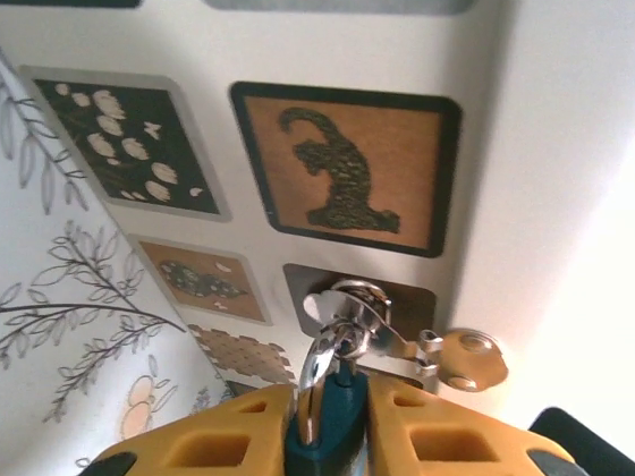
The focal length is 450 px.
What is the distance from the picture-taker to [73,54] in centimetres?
6.3

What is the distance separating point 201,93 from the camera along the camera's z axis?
0.203 feet

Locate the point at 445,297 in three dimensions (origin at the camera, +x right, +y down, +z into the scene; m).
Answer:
(0.022, 0.010, 0.076)

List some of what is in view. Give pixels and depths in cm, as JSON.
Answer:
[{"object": "metal hasp", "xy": [354, 305], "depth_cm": 8.1}, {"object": "blue padlock", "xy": [328, 424], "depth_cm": 7.4}]

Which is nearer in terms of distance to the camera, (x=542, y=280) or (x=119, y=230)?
(x=542, y=280)

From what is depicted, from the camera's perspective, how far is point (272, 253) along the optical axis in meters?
0.086

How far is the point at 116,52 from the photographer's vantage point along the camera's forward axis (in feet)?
0.199

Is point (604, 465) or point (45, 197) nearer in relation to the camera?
point (45, 197)

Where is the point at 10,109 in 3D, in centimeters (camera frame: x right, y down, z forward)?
(-4.7, -2.0, 6.8)

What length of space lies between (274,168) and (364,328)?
35mm

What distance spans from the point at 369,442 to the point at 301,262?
1.44 inches

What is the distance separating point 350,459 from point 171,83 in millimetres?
68

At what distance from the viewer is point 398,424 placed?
7.1 cm

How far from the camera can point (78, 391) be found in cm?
9.1

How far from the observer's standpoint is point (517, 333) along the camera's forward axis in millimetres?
72

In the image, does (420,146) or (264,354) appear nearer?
(420,146)

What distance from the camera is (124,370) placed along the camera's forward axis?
0.341 feet

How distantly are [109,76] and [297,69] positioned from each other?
0.096ft
